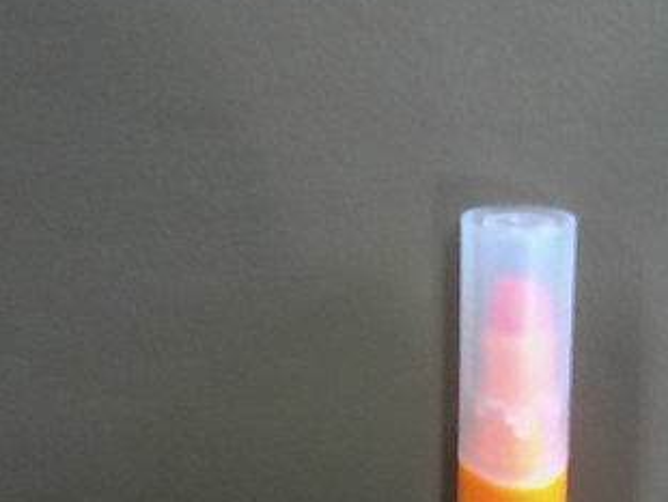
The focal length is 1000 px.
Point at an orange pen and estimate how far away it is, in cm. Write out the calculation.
Pixel: (516, 251)
Edges: (460, 433), (568, 435)
Size in pixels = √((568 − 460)² + (435 − 433)²) = 108 px
Actual size ≈ 1.5 cm
Depth = focal length × actual size ÷ size in pixels = 1000 × 1.5 ÷ 108 = 13.9 cm
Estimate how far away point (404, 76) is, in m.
0.140
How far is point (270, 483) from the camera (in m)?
0.148
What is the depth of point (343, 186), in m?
0.142
